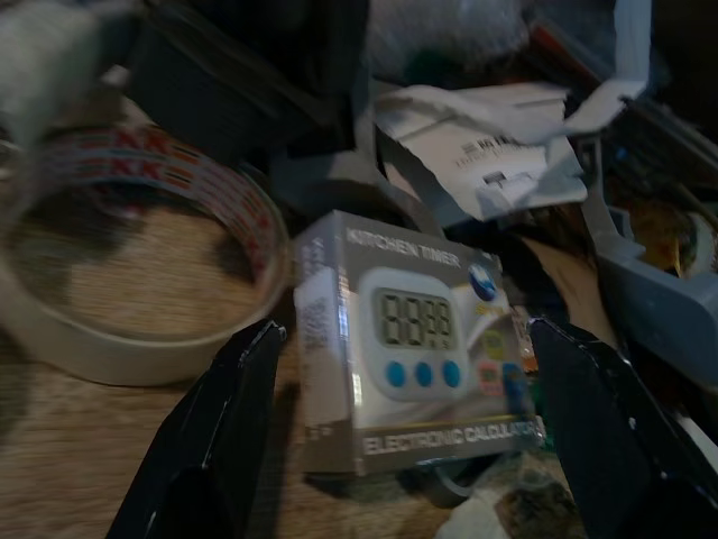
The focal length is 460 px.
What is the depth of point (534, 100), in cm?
22.1
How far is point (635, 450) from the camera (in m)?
0.067
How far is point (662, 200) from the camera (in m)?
0.312
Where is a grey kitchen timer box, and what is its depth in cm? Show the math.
Location: (415, 349)
Endpoints: (409, 230), (422, 464)
Span in the image = sqrt((422 - 409)**2 + (464 - 230)**2) = 234 px
True span ~ 7.3 cm
Depth = focal length * true span / span in the image = 460 * 7.3 / 234 = 14.4 cm
